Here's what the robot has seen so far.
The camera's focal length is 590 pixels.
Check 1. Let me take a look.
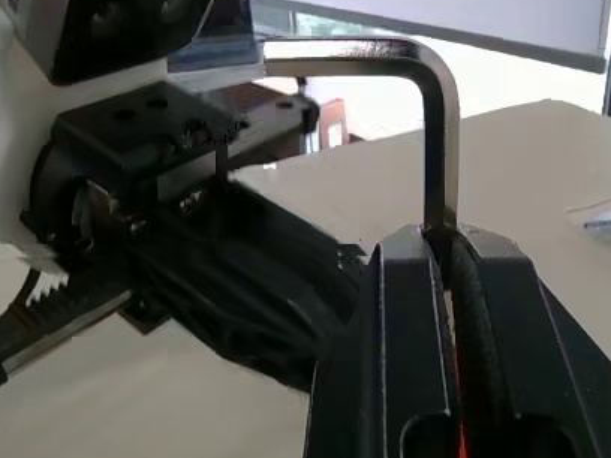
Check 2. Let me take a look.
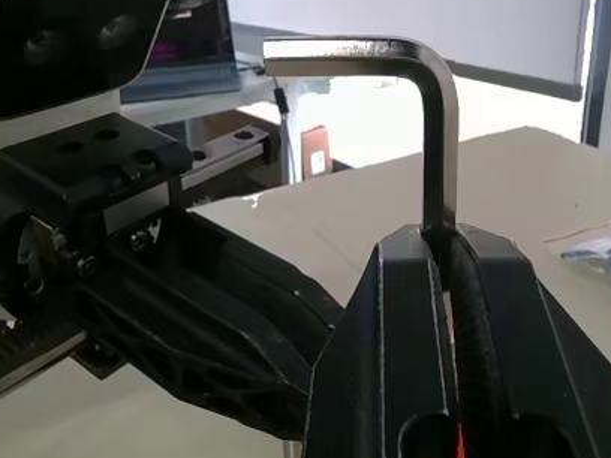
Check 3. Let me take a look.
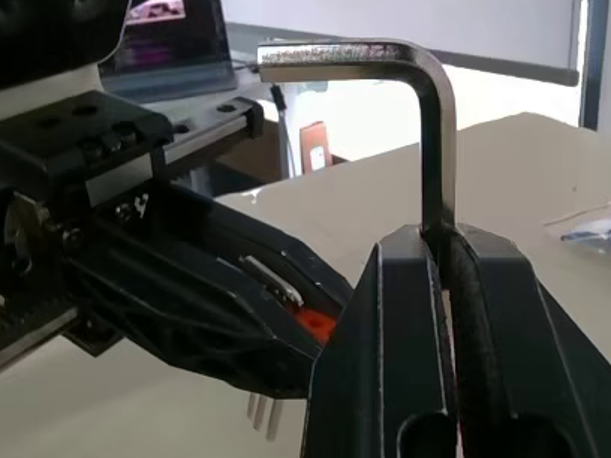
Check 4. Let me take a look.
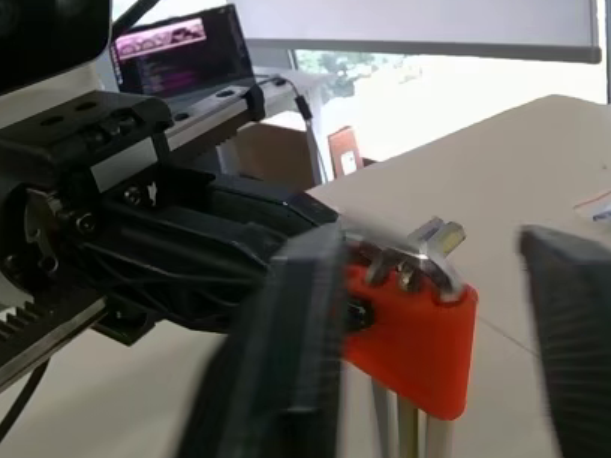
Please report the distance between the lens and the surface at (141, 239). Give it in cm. From the lens, the surface at (141, 239) is about 13.9cm away.
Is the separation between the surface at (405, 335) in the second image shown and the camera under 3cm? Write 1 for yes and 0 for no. 0
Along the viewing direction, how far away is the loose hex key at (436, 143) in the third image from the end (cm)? In camera coordinates, the loose hex key at (436, 143) in the third image from the end has a depth of 9.1cm.
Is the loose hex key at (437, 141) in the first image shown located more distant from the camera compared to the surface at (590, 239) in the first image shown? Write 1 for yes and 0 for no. 0
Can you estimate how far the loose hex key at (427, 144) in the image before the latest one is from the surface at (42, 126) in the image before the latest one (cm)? The actual distance between the surface at (42, 126) in the image before the latest one and the loose hex key at (427, 144) in the image before the latest one is close to 9.8cm.
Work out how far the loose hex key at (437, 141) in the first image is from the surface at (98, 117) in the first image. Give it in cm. A string stretched from the loose hex key at (437, 141) in the first image to the surface at (98, 117) in the first image would measure 8.9cm.
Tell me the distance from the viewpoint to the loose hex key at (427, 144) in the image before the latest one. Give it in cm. The depth at the loose hex key at (427, 144) in the image before the latest one is 9.0cm.
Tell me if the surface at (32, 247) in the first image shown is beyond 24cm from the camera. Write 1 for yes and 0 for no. 0
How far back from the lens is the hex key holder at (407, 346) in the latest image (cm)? The distance between the lens and the hex key holder at (407, 346) in the latest image is 10.9cm.
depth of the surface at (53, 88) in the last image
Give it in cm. The distance between the lens and the surface at (53, 88) in the last image is 16.0cm.
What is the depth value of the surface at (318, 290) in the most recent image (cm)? From the lens, the surface at (318, 290) in the most recent image is about 7.6cm away.
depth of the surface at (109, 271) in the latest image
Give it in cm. In camera coordinates, the surface at (109, 271) in the latest image has a depth of 14.3cm.
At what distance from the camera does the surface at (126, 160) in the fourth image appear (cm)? The depth at the surface at (126, 160) in the fourth image is 14.9cm.
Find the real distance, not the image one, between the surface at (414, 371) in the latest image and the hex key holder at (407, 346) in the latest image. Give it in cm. From the surface at (414, 371) in the latest image to the hex key holder at (407, 346) in the latest image it is 0.5cm.
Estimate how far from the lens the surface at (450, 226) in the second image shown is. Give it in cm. The camera sees the surface at (450, 226) in the second image shown at a depth of 9.3cm.
